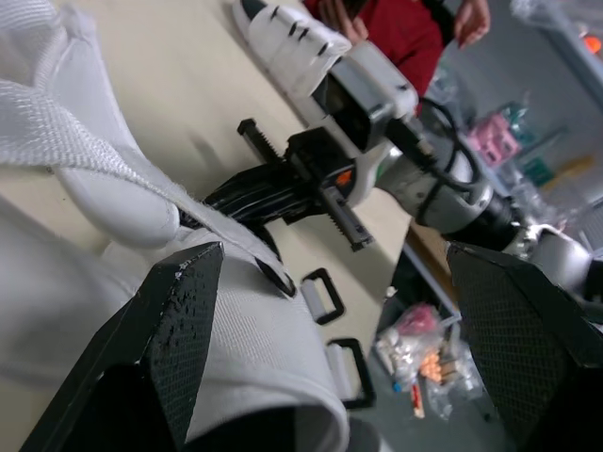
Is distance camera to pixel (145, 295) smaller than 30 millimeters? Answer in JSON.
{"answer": false}
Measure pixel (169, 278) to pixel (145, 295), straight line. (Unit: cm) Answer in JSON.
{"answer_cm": 0.6}
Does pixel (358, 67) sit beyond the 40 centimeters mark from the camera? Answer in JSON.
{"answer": false}
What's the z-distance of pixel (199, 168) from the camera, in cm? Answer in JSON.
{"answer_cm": 25.3}
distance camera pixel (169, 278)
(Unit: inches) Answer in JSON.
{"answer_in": 2.8}
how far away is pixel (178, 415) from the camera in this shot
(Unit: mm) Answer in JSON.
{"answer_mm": 69}
